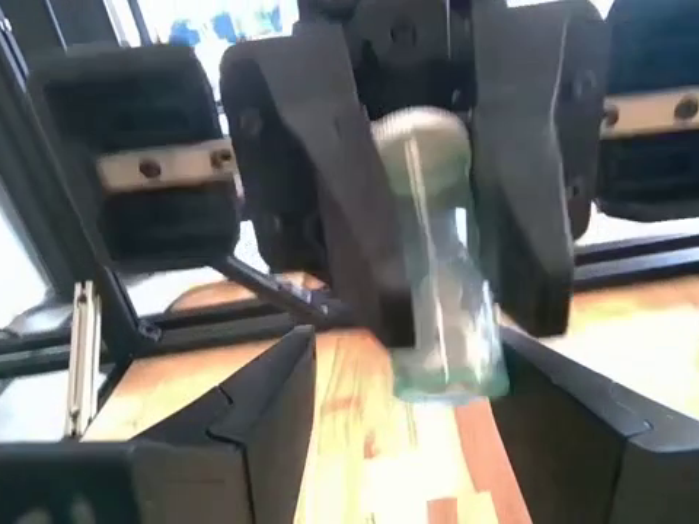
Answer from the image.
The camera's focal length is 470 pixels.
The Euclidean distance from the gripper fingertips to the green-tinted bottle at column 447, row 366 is 1 in.
